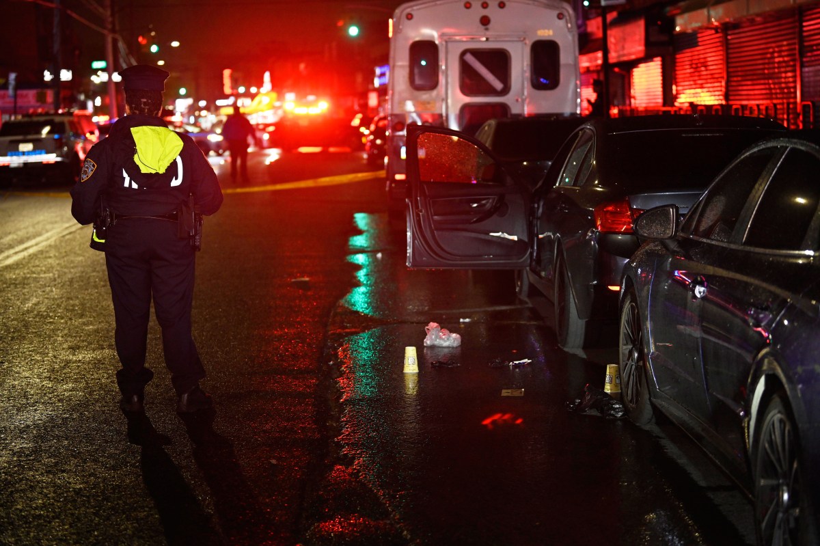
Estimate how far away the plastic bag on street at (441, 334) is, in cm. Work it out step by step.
Endpoints: (424, 339), (461, 341)
Real size: about 27.0 cm
Size in pixels = sqrt((461 - 424)^2 + (341 - 339)^2) = 37 px
Focal length: about 1160 px
Distance = focal length * real size / size in pixels = 1160 * 27.0 / 37 = 846.5 cm
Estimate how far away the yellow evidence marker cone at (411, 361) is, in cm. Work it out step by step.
Endpoints: (411, 346), (411, 373)
Real size: about 18.1 cm
Size in pixels = 373 - 346 = 27 px
Distance = focal length * real size / size in pixels = 1160 * 18.1 / 27 = 777.6 cm
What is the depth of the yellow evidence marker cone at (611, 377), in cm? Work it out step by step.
Endpoints: (612, 364), (612, 395)
Real size: about 18.7 cm
Size in pixels = 395 - 364 = 31 px
Distance = focal length * real size / size in pixels = 1160 * 18.7 / 31 = 699.7 cm
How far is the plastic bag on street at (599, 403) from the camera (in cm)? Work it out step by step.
Endpoints: (567, 402), (625, 415)
Real size: about 33.0 cm
Size in pixels = sqrt((625 - 567)^2 + (415 - 402)^2) = 59 px
Distance = focal length * real size / size in pixels = 1160 * 33.0 / 59 = 648.8 cm
